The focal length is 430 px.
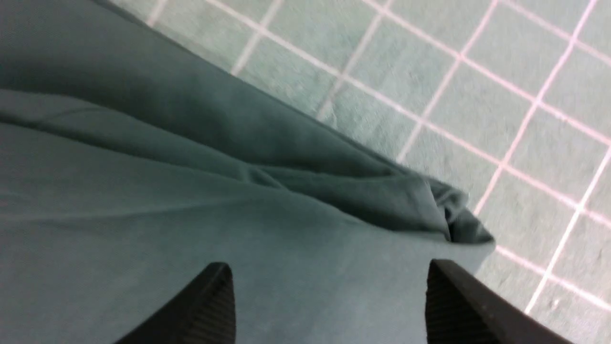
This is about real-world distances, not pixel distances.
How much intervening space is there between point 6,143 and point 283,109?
0.125m

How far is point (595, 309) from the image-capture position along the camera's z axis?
0.721ft

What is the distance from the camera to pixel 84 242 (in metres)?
0.201

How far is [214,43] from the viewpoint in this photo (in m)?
0.215

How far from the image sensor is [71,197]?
0.650ft

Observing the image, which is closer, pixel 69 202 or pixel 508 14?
pixel 69 202

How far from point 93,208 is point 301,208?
96 millimetres

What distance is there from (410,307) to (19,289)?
7.15 inches

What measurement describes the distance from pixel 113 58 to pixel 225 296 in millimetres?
155

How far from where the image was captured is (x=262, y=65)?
0.216 metres

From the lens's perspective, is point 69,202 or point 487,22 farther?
point 487,22

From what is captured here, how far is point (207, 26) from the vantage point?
0.215 meters

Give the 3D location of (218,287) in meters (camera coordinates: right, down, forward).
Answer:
(-0.023, 0.026, 0.103)

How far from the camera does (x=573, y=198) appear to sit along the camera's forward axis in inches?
8.68

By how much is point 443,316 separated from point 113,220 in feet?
0.521

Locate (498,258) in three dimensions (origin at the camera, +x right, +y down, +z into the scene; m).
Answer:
(0.092, 0.039, 0.218)

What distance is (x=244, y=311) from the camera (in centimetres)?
20.4

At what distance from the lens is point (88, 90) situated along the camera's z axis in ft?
0.698

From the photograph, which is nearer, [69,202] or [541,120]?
[69,202]

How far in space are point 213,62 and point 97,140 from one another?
6.6 centimetres

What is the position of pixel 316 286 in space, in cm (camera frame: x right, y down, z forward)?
(0.1, 5.1, 20.7)
